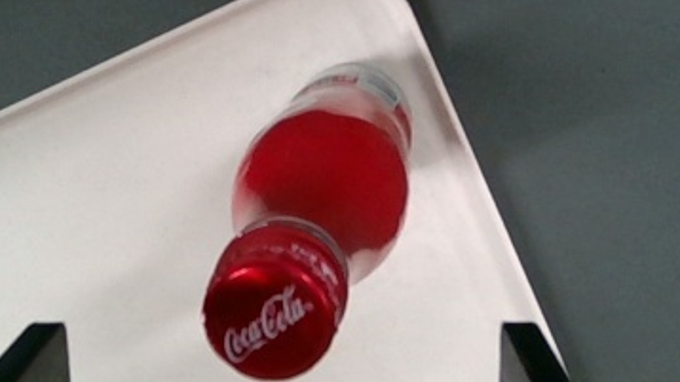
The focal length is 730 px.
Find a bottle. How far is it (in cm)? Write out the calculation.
Location: (320, 185)
Edges: (233, 183), (383, 258)
Size in the image = √((383 − 233)² + (258 − 183)²) = 168 px
Actual size ≈ 4.7 cm
Depth = focal length × actual size / size in the image = 730 × 4.7 / 168 = 20.4 cm
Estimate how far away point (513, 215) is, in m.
0.319
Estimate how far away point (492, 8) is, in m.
0.306
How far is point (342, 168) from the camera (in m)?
0.199
